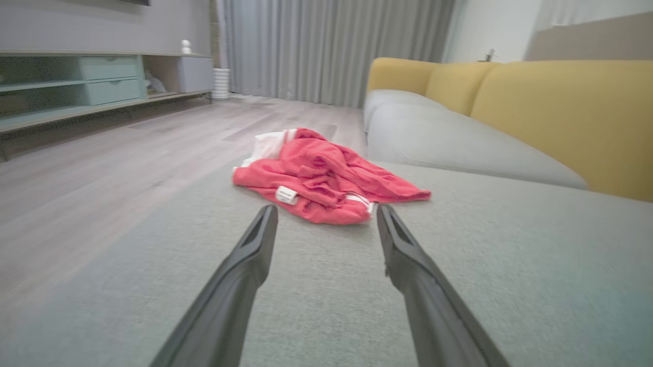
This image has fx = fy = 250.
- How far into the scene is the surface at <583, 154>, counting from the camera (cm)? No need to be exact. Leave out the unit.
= 72
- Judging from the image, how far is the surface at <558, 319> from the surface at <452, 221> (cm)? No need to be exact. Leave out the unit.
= 13
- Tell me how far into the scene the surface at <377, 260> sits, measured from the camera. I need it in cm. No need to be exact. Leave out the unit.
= 24
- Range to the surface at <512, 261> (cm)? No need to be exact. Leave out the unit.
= 25
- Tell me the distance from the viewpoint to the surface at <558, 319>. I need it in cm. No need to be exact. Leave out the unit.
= 19
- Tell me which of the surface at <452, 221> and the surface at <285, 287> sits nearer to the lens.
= surface at <285, 287>
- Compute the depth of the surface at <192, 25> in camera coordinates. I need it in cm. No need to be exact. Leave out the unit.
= 265
